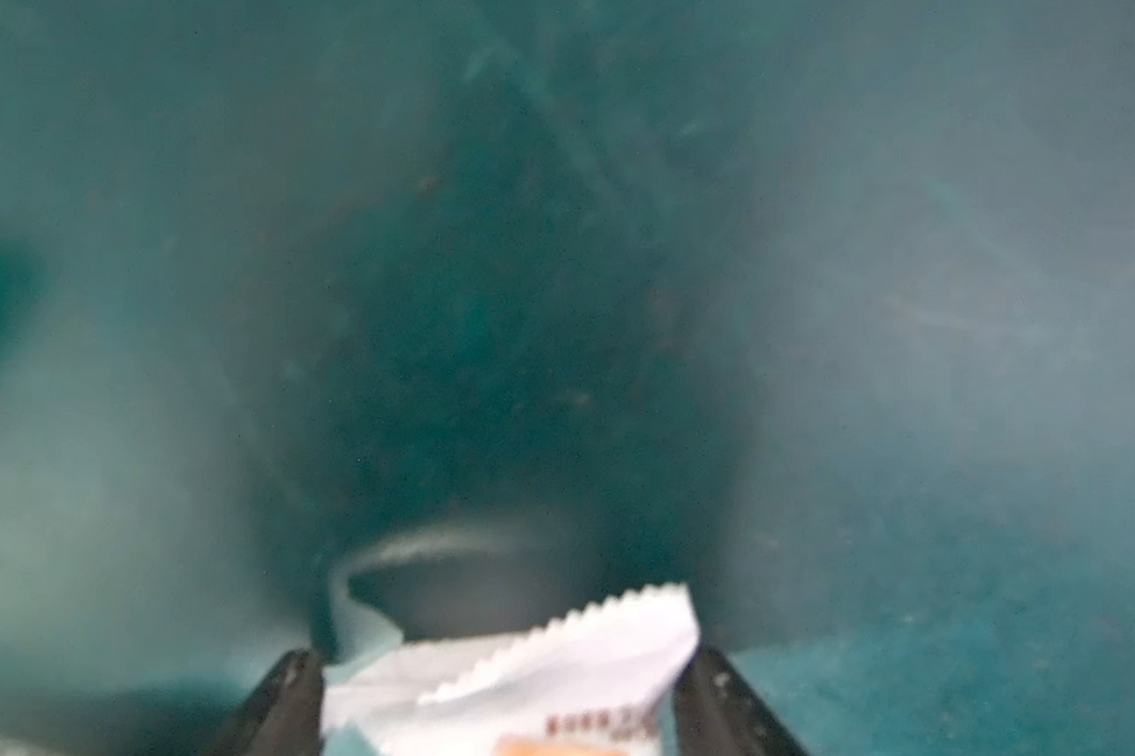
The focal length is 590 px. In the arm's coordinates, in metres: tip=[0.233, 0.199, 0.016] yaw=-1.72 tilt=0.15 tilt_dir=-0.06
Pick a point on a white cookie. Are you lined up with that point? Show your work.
White cookie: at (539, 754)
Spot straight below the gripper: (487, 692)
Offset right in the image ≈ 0.008 m
Offset up in the image ≈ 0.000 m
Image right, in the arm's axes = (cos(yaw), sin(yaw)) = (cos(-1.72), sin(-1.72)) = (-0.149, -0.989)
Image up, in the arm's axes = (-sin(yaw), cos(yaw)) = (0.989, -0.149)
Move = offset right · image right + offset up · image up = 0.008 · (-0.149, -0.989) + 0.000 · (0.989, -0.149) = (-0.001, -0.008) m
Target = tip + move = (0.233, 0.199) + (-0.001, -0.008) = (0.232, 0.191) m
Length of the move = √((-0.001)² + (-0.008)²) = 0.008 m
Lined up (within 0.02 m)? 0.008 < 0.02, so yes
